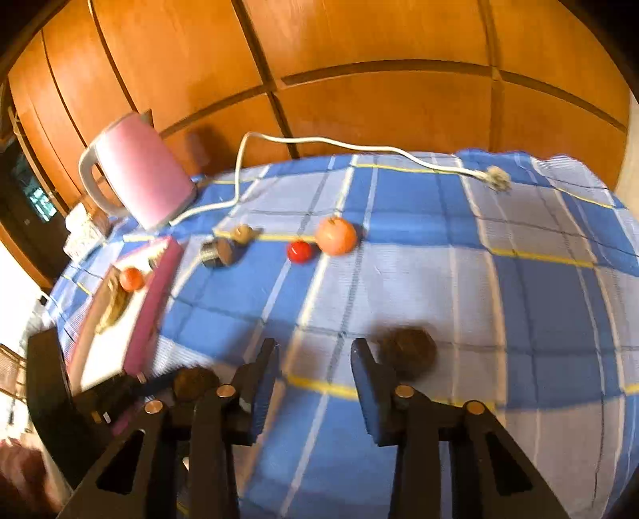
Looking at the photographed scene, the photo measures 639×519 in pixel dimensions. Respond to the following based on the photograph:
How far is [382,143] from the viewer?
14.68 inches

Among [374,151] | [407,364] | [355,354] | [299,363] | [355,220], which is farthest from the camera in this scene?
[374,151]

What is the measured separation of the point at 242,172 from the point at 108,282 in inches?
13.60

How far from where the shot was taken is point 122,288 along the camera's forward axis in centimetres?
29.3

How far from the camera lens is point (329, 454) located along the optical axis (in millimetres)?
137

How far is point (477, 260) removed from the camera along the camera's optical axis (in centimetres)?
20.1

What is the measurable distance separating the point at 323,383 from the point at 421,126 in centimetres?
40.5

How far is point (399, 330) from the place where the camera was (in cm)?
16.4

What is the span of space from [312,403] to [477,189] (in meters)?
0.32

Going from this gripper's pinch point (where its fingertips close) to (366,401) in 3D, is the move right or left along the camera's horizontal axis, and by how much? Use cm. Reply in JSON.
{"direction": "right", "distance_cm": 1.9}

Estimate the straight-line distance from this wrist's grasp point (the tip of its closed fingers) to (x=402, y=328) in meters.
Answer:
0.07

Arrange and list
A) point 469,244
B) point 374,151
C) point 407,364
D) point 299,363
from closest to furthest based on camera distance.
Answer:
point 407,364 < point 299,363 < point 469,244 < point 374,151

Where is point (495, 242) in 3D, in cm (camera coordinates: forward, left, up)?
(20.6, -19.1, 3.9)

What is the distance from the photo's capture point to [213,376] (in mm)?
183

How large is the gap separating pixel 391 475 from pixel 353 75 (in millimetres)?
484

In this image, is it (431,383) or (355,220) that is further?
(355,220)

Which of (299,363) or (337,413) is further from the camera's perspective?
(299,363)

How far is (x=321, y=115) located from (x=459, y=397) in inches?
17.46

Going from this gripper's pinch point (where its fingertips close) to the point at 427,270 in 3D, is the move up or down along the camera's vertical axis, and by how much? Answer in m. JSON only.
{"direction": "up", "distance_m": 0.044}

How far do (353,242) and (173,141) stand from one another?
0.54 m

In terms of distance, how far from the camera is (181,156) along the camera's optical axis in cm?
49.4

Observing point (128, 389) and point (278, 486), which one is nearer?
point (278, 486)

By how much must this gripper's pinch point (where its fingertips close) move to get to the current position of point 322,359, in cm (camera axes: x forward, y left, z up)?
(5.8, -0.5, -2.7)

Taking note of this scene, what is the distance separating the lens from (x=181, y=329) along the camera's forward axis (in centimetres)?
23.7

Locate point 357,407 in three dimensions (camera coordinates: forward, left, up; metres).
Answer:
(0.155, -0.030, -0.091)

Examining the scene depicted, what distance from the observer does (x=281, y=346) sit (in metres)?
0.20

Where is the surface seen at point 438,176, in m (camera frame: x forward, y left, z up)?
(0.295, -0.176, 0.146)
